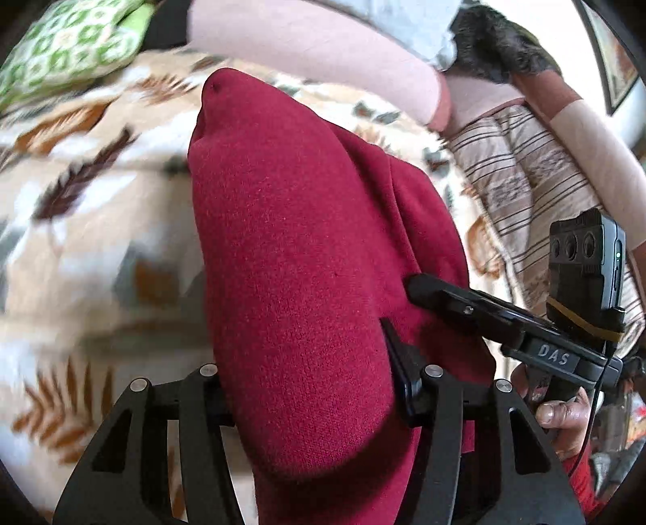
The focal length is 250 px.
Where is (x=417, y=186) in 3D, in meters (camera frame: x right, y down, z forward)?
(0.066, -0.054, 0.156)

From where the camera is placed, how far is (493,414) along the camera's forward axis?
0.053 metres

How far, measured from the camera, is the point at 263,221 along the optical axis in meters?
0.076

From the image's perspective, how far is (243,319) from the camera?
0.067 meters

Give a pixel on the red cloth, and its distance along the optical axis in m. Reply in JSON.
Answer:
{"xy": [291, 250], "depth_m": 0.076}

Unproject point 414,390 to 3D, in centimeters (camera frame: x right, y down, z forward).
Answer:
(3.0, 4.0, 6.9)

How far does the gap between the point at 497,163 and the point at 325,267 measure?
0.681 meters

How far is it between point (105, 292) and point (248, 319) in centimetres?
16.2

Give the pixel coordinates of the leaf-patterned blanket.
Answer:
(81, 202)

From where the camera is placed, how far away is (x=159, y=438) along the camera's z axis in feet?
0.171

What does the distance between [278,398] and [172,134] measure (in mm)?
309

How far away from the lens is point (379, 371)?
0.243ft

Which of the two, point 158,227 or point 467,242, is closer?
point 158,227

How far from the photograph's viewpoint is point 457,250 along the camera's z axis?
158mm

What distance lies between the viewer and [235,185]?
0.254 ft

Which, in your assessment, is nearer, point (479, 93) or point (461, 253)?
point (461, 253)

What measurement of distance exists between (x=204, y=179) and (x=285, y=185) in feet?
0.099

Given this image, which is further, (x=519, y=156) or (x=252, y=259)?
(x=519, y=156)

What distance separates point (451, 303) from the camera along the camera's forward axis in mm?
135
